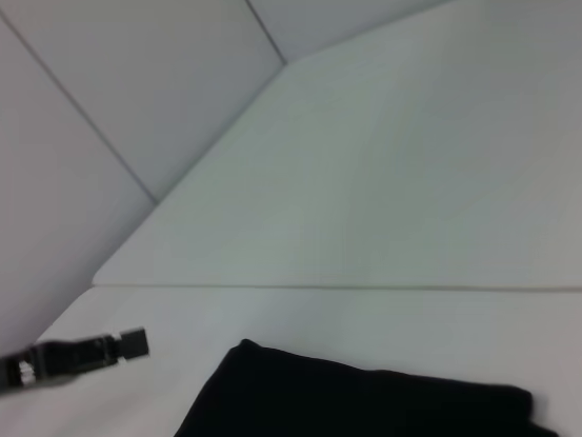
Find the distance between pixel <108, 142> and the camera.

99.3 centimetres

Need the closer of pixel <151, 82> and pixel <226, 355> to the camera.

pixel <226, 355>

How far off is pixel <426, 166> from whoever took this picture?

65.3 centimetres

